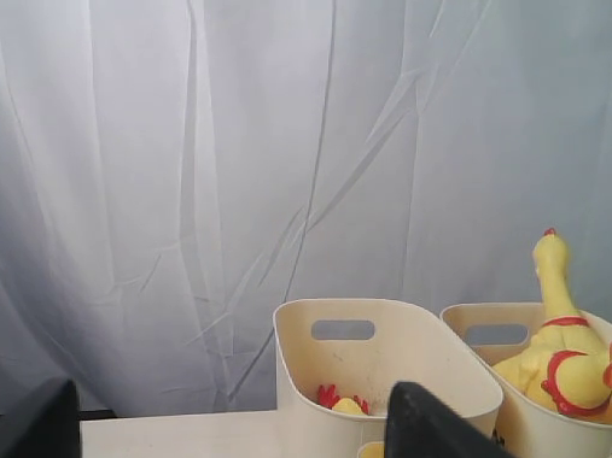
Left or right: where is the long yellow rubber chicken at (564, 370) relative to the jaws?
My answer: right.
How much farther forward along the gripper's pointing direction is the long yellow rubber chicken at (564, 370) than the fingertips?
0.304m.
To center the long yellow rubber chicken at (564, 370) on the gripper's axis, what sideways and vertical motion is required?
The gripper should go 0.257m right and 0.169m down.
